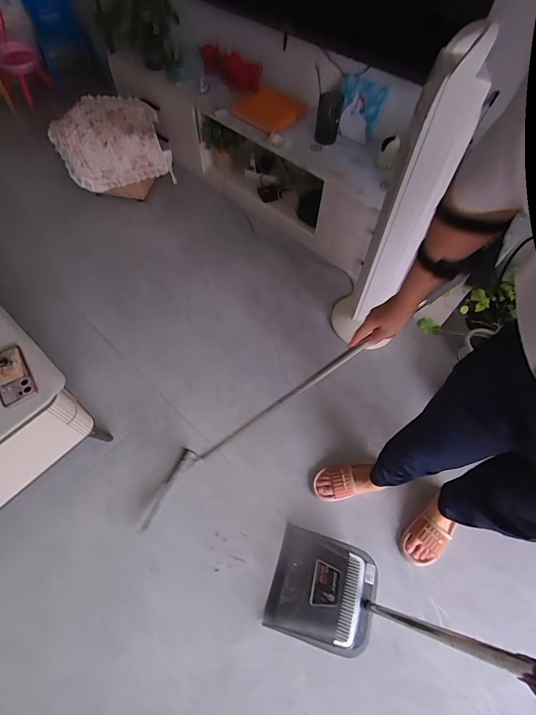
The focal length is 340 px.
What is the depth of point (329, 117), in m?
1.395
